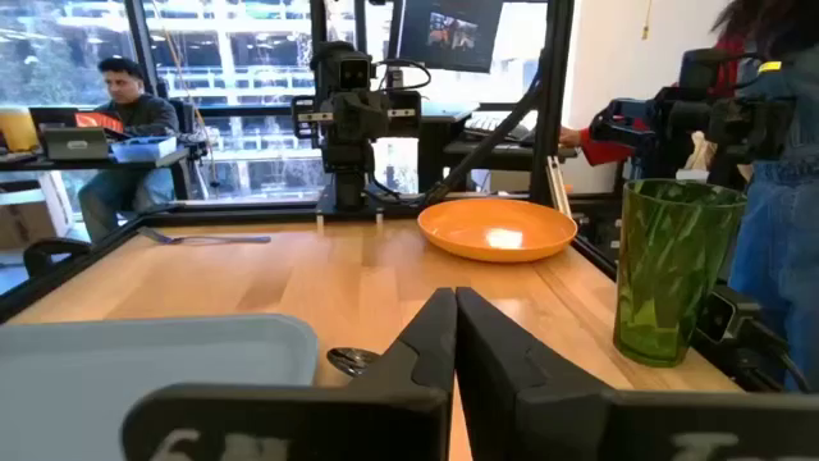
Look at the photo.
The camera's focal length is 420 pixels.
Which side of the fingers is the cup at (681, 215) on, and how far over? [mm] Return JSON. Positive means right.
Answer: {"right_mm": 205}
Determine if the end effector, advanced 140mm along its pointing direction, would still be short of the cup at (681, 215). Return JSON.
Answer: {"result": true}
